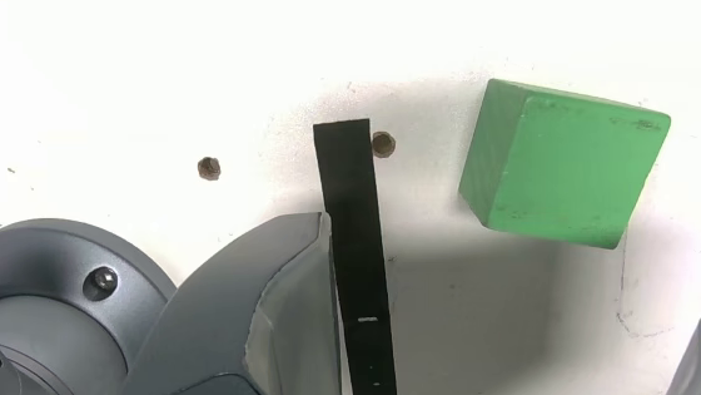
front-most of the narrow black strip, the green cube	The green cube.
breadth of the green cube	0.052m.
